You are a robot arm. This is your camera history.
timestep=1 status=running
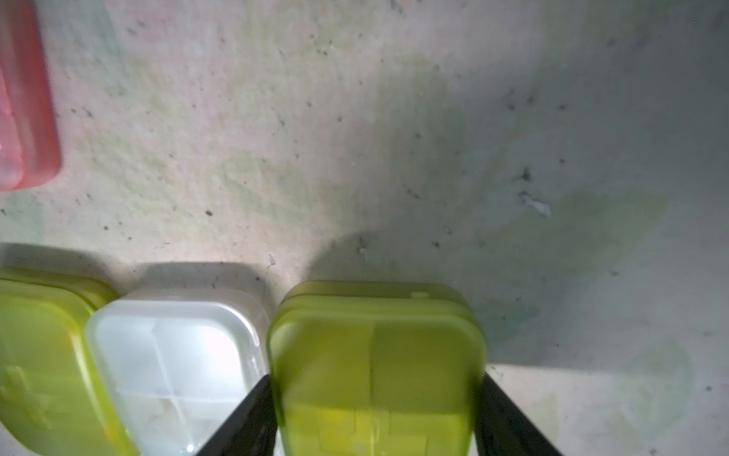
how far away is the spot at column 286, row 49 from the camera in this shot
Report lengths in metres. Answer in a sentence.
It's roughly 0.078 m from the lens.
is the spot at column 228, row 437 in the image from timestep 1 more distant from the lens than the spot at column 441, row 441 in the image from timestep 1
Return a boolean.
False
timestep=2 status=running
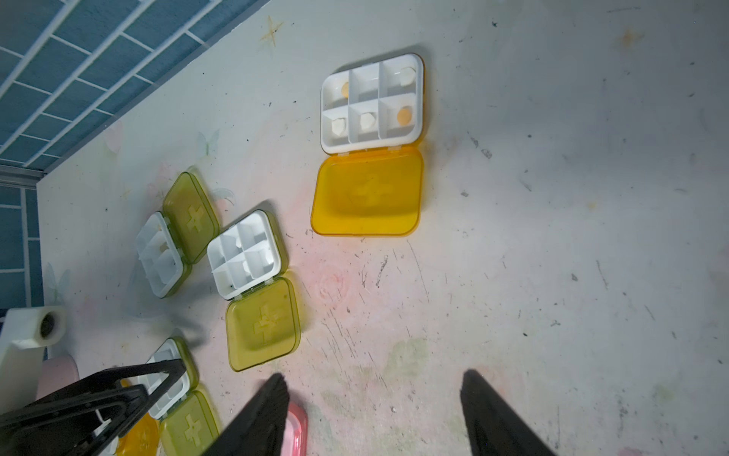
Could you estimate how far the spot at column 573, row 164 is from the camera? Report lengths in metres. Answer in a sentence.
It's 0.176 m away.
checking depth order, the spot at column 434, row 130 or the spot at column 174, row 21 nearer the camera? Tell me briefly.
Looks like the spot at column 434, row 130.
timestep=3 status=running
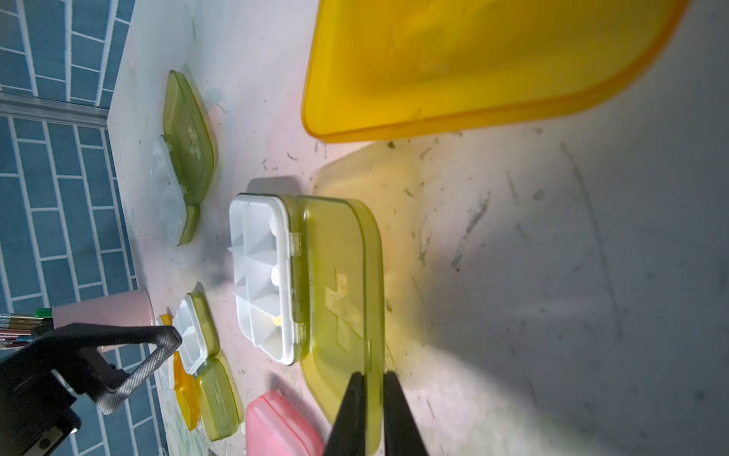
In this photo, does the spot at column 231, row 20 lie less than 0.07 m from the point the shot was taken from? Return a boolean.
False
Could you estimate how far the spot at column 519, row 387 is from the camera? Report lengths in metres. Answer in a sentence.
It's 0.086 m away.
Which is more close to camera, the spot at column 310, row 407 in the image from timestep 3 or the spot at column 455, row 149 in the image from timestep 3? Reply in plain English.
The spot at column 455, row 149 in the image from timestep 3, it seems.
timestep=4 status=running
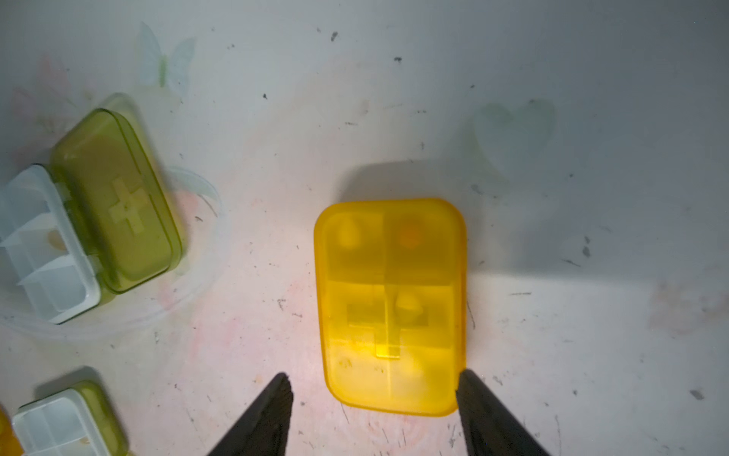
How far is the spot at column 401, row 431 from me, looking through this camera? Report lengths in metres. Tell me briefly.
Maybe 0.153 m.
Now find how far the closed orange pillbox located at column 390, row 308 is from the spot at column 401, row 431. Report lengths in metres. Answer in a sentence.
It comes to 0.089 m.
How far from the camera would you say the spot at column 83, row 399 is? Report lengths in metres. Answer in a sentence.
The depth is 0.198 m.
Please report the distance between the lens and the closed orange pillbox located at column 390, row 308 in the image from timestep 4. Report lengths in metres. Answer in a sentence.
I'd say 0.113 m.
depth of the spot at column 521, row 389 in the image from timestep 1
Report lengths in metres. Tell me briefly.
Maybe 0.107 m.
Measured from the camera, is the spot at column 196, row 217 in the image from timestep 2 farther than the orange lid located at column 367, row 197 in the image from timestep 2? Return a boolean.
True
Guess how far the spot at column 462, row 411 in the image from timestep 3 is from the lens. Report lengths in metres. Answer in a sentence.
Its depth is about 0.101 m.
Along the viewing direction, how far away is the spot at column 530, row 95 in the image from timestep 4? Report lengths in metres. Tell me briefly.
Maybe 0.115 m.
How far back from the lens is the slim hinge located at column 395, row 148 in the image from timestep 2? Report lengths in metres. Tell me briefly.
Estimated at 0.217 m.
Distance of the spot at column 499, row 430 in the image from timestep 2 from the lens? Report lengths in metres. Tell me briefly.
Roughly 0.067 m from the viewpoint.
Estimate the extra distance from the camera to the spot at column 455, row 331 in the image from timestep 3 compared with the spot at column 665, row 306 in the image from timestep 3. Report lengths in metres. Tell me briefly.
Around 0.036 m, I think.
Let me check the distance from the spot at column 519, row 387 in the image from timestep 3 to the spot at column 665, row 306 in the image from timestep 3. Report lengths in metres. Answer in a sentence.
They're about 0.045 m apart.
